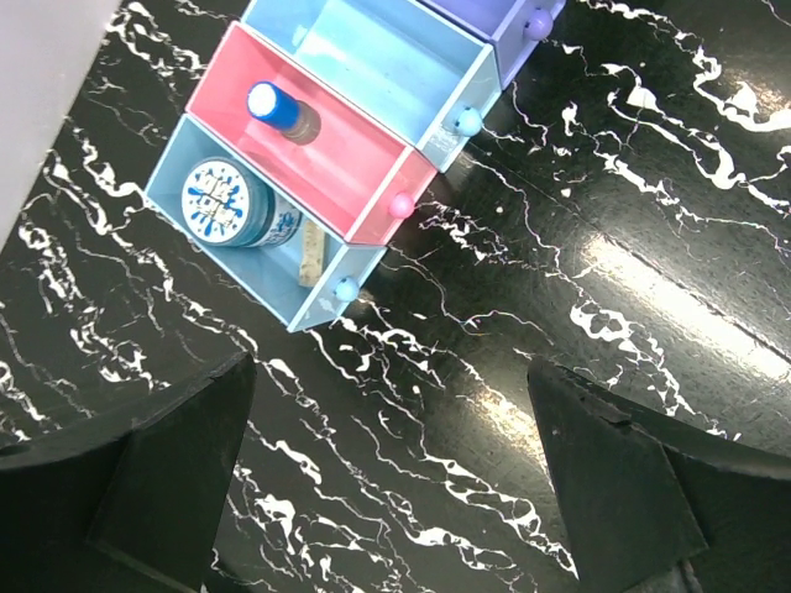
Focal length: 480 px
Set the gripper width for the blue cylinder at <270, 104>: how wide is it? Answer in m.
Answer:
Around 0.025 m, I'd say.
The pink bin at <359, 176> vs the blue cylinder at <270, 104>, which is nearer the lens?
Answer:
Pretty sure it's the blue cylinder.
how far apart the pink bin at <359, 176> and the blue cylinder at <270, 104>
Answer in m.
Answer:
0.087 m or so.
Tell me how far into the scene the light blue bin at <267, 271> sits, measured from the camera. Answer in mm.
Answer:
388 mm from the camera.
